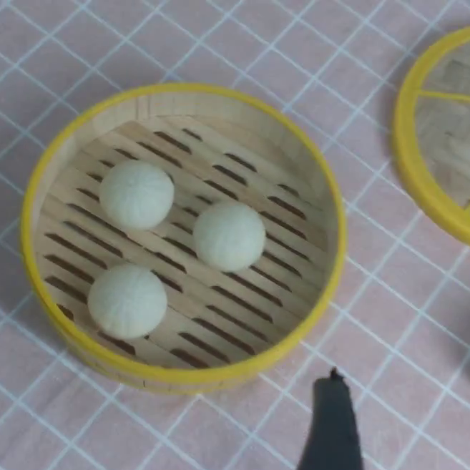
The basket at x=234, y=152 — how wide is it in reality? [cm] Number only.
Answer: 21.7
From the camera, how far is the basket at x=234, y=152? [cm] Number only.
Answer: 49.5
